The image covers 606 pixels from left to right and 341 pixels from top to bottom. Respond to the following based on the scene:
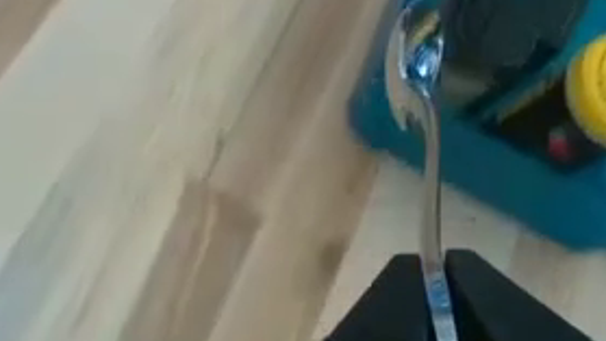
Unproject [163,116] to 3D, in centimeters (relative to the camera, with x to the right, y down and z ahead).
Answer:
(-6.4, -2.6, 34.0)

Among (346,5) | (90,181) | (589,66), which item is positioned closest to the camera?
(589,66)

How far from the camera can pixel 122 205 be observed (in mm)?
320

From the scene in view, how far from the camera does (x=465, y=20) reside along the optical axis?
27.9cm

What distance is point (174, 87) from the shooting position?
0.346 m

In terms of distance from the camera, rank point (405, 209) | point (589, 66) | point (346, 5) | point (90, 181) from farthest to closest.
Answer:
1. point (346, 5)
2. point (405, 209)
3. point (90, 181)
4. point (589, 66)

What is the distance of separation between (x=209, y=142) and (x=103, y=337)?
10.0cm

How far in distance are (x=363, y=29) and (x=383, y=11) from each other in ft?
0.062

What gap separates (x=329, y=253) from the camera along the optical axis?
34.4cm

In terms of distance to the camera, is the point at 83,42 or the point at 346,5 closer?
the point at 83,42

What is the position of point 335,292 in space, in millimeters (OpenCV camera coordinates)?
(16, 58, 338)

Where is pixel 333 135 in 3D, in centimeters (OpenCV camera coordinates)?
(1.7, -1.8, 36.5)

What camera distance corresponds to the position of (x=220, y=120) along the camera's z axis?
0.348 metres

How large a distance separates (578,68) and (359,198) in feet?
0.413

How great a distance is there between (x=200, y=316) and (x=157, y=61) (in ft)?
0.404

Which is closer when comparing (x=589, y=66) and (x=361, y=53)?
(x=589, y=66)

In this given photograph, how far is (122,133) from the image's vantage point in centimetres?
33.0

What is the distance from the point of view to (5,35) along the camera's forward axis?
0.328m

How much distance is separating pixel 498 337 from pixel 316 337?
261 mm

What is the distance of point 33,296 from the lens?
29.6 cm

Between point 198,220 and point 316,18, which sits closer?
point 198,220

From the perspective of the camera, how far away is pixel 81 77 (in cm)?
33.3

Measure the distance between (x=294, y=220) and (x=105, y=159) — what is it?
0.091m
